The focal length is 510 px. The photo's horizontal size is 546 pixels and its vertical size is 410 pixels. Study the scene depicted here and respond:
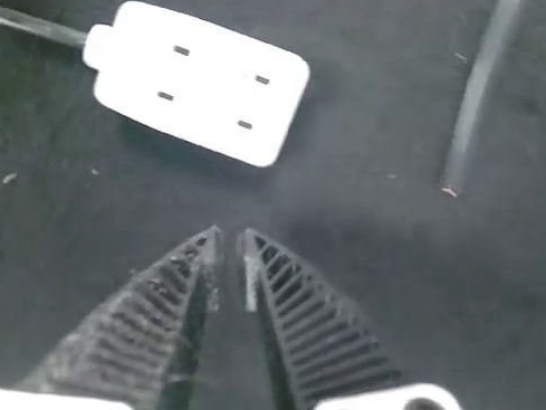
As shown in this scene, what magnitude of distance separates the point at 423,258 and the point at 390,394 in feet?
0.271

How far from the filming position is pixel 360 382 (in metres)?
0.087

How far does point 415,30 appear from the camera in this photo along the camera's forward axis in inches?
5.60

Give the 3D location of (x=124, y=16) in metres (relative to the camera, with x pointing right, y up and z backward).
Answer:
(-0.037, 0.047, -0.124)

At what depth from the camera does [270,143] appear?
13.0 centimetres

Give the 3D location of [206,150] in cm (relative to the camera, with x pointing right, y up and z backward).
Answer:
(-2.0, 1.6, -14.9)

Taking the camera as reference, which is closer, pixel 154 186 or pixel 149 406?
pixel 149 406

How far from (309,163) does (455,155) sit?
43 millimetres

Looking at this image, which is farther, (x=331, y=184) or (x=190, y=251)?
(x=331, y=184)

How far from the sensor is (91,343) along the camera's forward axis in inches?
3.53

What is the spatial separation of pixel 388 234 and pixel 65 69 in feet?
0.349

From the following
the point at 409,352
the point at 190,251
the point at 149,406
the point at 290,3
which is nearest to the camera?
the point at 149,406

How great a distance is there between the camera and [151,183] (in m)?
0.151

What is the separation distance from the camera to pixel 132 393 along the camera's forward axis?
0.270ft

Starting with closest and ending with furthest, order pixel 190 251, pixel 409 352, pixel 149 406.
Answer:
pixel 149 406, pixel 190 251, pixel 409 352

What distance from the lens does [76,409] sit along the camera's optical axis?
7.5 centimetres

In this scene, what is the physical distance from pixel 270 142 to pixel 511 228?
0.080m

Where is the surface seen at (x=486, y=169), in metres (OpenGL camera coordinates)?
(0.063, 0.011, -0.151)

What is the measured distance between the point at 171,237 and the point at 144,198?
14 mm

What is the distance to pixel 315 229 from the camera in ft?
0.507

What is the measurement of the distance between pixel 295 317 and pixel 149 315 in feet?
0.093

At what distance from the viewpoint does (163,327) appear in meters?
0.095

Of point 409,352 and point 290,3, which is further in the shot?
point 409,352
